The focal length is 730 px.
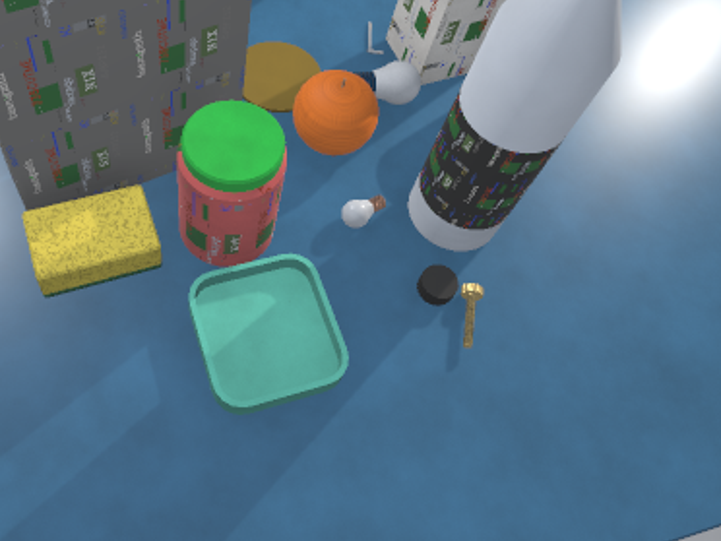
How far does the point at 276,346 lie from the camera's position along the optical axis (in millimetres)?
609

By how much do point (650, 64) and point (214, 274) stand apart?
0.567 meters

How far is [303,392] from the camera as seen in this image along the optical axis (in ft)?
1.909

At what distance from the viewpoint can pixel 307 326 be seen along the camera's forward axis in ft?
2.043

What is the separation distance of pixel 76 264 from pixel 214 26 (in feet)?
0.720

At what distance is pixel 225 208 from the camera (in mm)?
543

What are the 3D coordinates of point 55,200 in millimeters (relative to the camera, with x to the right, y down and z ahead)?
(-265, -60, 603)

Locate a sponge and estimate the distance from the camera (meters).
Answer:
(92, 241), 0.579 meters

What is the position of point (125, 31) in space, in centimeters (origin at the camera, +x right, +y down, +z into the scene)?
(-16.5, -16.7, 48.6)

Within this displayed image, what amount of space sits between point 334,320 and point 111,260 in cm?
19.1

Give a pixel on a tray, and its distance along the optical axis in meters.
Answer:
[266, 334], 0.612 meters

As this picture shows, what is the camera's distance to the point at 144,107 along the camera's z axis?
1.858 feet

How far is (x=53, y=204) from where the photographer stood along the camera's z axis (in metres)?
0.606

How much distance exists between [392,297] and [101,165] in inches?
10.99

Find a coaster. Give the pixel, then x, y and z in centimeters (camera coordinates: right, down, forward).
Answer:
(276, 74), at (-8.7, -20.4, 74.1)

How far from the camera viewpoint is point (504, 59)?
497mm

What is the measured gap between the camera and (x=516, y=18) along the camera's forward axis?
48.7cm
